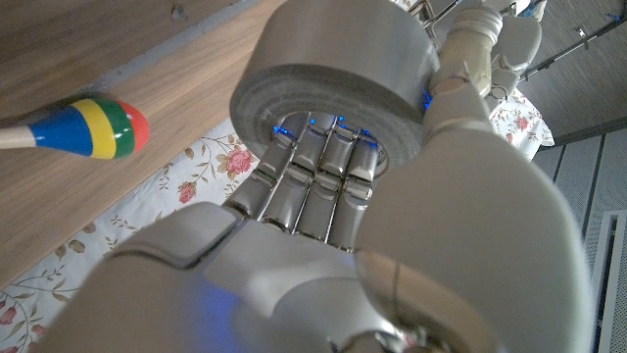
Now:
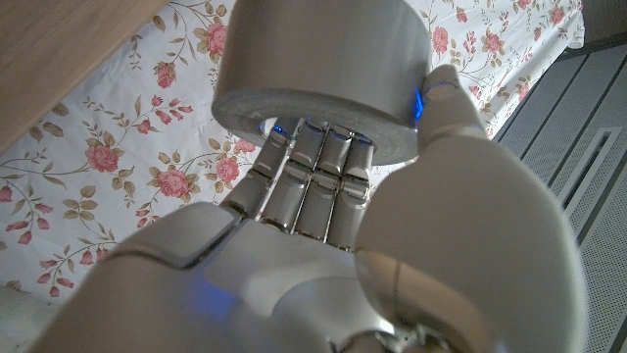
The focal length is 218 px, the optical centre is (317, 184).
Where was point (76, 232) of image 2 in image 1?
out of view
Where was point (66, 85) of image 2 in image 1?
[101, 209]
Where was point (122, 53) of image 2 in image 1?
[155, 177]
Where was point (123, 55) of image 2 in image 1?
[155, 179]
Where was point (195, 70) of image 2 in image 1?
[213, 186]
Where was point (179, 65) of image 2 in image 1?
[200, 183]
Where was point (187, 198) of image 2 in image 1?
hidden
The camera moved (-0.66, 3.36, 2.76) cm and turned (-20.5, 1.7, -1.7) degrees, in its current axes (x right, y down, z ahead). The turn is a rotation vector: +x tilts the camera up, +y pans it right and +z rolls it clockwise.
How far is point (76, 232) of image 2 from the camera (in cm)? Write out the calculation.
In image 1: out of view, so can't triangulate
Depth ~ 40.8 cm
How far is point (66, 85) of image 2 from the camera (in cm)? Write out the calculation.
In image 1: (101, 209)
Lens distortion: small, but non-square pixels can throw off triangulation
Depth ~ 33.9 cm
